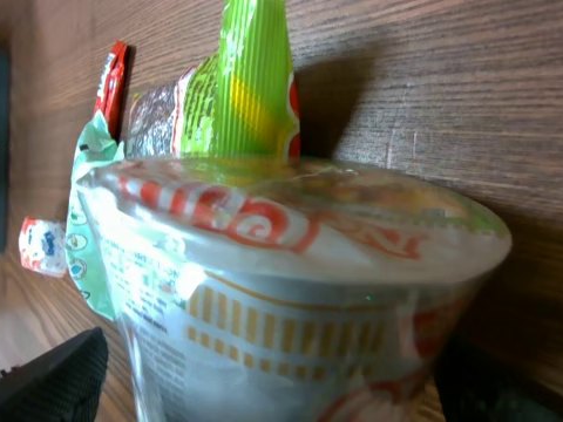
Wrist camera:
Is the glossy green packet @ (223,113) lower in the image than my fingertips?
No.
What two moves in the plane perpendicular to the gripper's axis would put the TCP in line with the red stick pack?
You'd go 0.115 meters to the left and 0.048 meters up.
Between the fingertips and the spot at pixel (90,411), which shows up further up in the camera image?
The fingertips are further up in the camera image.
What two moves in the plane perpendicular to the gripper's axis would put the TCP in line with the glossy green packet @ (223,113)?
You'd go 0.016 meters to the left and 0.048 meters up.
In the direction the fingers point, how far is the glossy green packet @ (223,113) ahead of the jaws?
0.054 meters more.
